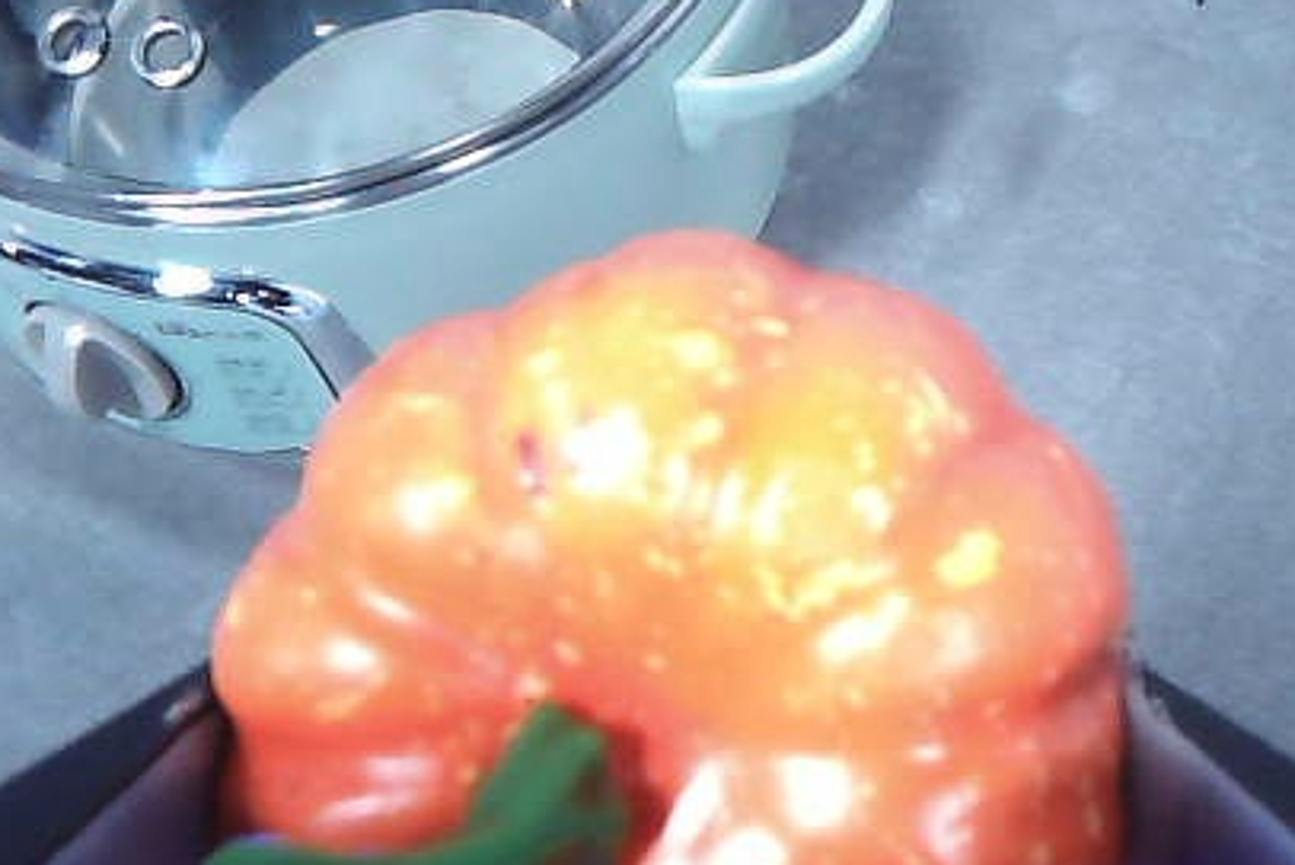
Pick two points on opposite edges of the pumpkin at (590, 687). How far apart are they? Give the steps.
Actual size ≈ 6.9 cm
Edges: (217, 683), (1120, 695)
Size in pixels = √((1120 − 217)² + (695 − 683)²) = 903 px
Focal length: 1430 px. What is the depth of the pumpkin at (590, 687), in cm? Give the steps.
Distance from the camera = focal length × actual size ÷ size in pixels = 1430 × 6.9 ÷ 903 = 10.9 cm
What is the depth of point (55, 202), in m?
0.317
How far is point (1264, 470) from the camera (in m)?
0.405
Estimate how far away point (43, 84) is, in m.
0.424
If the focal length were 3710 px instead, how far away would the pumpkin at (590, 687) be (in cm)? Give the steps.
Distance from the camera = focal length × actual size ÷ size in pixels = 3710 × 6.9 ÷ 903 = 28.3 cm
